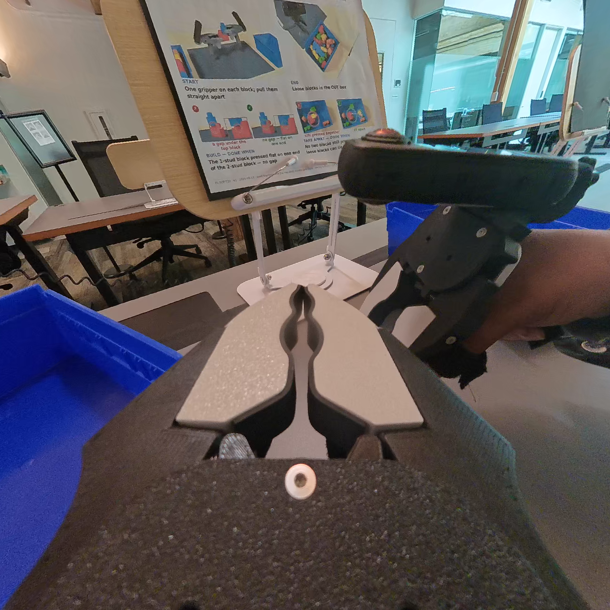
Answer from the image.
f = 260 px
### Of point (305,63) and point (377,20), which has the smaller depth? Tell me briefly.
Point (305,63), it seems.

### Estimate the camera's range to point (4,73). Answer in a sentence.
The depth is 4.0 m.

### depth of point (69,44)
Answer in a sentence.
It's 4.4 m away.

